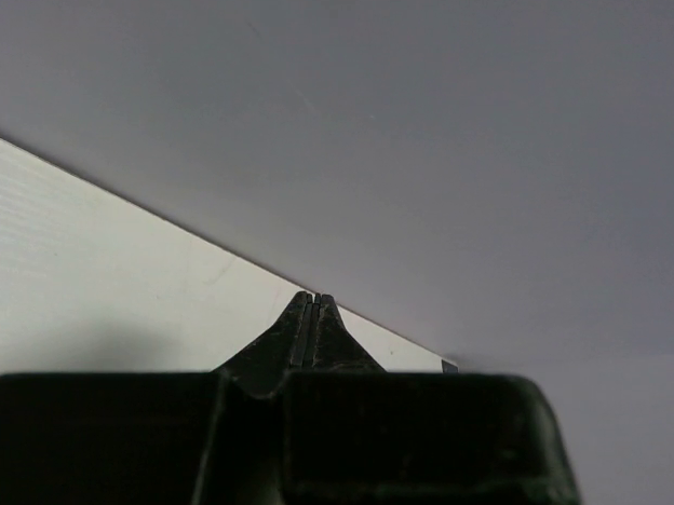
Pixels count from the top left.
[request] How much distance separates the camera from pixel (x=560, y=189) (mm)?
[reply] Approximately 184 mm.
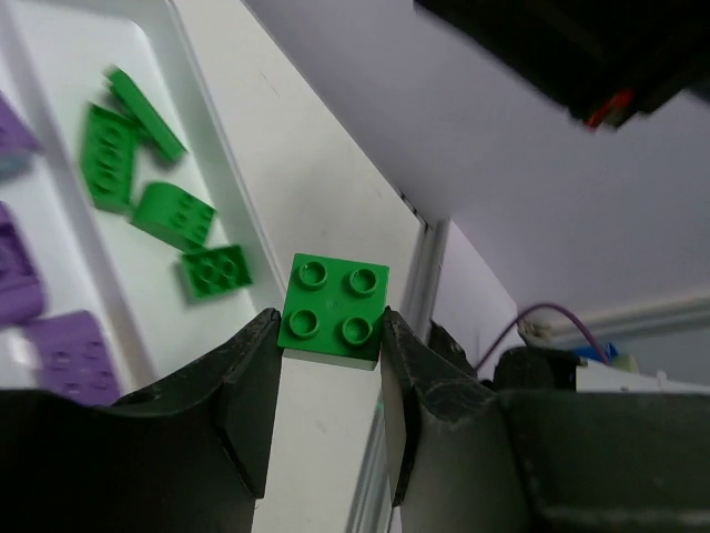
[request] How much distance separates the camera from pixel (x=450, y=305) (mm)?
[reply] Approximately 573 mm.
